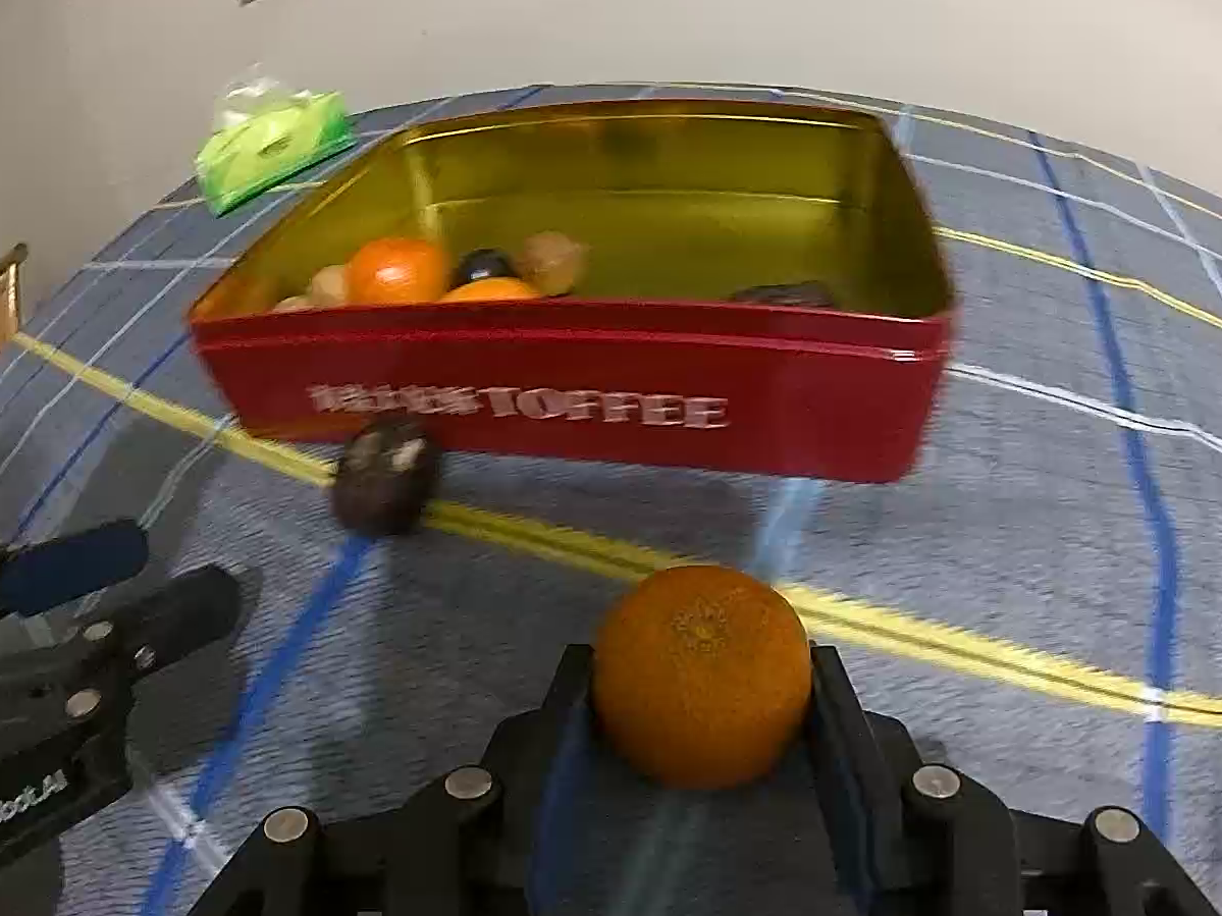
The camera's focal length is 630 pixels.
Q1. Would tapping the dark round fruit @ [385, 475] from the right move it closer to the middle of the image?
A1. No

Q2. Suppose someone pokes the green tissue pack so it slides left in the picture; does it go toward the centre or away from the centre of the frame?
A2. Away from the centre

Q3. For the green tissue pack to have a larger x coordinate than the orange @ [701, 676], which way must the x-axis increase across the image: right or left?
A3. Left

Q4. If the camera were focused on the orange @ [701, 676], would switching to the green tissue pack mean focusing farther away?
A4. Yes

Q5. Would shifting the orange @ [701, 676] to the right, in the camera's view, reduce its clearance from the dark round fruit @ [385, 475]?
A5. No

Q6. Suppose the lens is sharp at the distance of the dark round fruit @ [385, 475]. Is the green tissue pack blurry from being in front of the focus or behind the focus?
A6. Behind the focus

